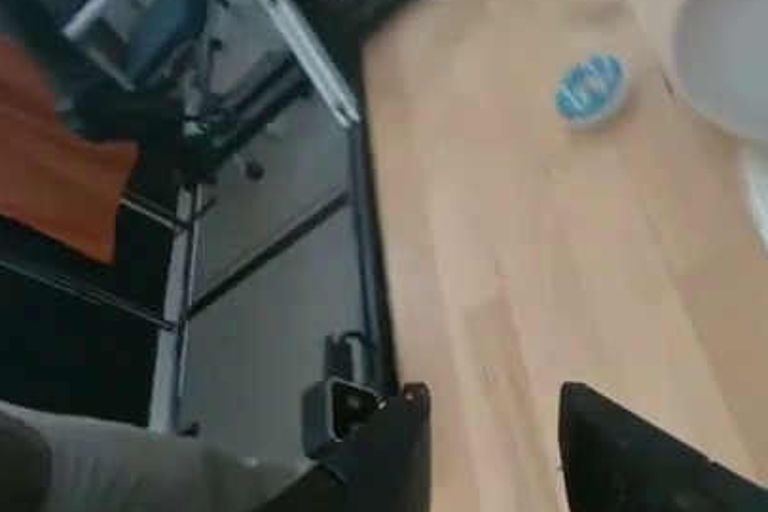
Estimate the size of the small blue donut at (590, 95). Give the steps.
True span ≈ 4.5 cm
Opposite edges: (559, 108), (627, 74)
Span in the image = √((627 - 559)² + (108 - 74)²) = 76 px
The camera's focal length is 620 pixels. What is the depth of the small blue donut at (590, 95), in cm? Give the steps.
Distance from the camera = focal length × true span / span in the image = 620 × 4.5 / 76 = 36.7 cm
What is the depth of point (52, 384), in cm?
206.3
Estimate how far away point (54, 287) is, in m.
2.22
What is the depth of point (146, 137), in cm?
72.6
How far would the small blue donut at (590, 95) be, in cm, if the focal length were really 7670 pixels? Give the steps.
Distance from the camera = focal length × true span / span in the image = 7670 × 4.5 / 76 = 454.1 cm
